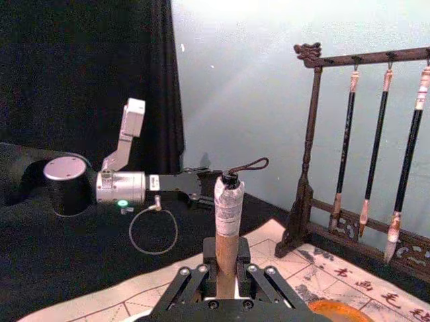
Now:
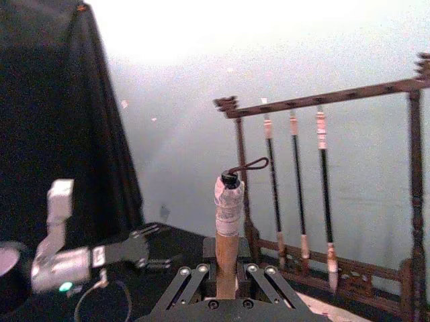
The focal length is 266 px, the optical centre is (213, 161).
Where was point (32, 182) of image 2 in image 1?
[88, 111]
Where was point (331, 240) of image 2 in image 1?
[400, 209]
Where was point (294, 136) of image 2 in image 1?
[386, 92]
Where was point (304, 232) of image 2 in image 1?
[368, 197]
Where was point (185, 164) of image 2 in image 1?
[238, 117]
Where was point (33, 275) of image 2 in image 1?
[98, 185]
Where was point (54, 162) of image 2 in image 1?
[110, 95]
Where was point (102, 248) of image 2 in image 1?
[157, 176]
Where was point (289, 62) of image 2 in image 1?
[390, 13]
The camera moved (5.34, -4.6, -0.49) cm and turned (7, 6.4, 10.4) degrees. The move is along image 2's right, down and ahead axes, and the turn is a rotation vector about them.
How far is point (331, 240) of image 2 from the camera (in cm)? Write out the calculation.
In image 1: (400, 209)
Lens distortion: small
With the camera's turn undone = (400, 209) rotated by (-7, -6.4, -10.4) degrees = (370, 208)
Parallax in x = 370 - 331 = 39 px
Pixels from centre = 370 - 213 = 157 px
Depth = (focal length × move right - pixels from centre × move ahead) / parallax = (266 × 5.34 - 157 × (-0.49)) / 39 = (1420.44 - (-76.93)) / 39 = 1497.37 / 39 = 38.4 cm
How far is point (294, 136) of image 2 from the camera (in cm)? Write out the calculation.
In image 1: (386, 92)
Lens distortion: small
With the camera's turn undone = (386, 92) rotated by (-7, -6.4, -10.4) degrees = (332, 104)
Parallax in x = 332 - 294 = 38 px
Pixels from centre = 332 - 213 = 119 px
Depth = (focal length × move right - pixels from centre × move ahead) / parallax = (266 × 5.34 - 119 × (-0.49)) / 38 = (1420.44 - (-58.31)) / 38 = 1478.75 / 38 = 38.9 cm
